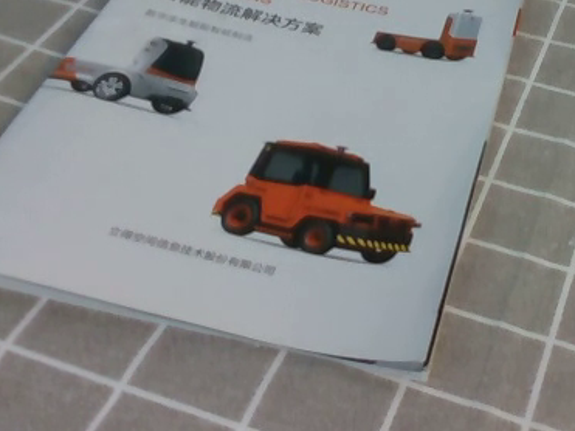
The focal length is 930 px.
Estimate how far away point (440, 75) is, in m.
0.491
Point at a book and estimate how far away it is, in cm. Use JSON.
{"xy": [247, 115], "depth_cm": 45.9}
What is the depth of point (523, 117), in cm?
47.4
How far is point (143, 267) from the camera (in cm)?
39.0
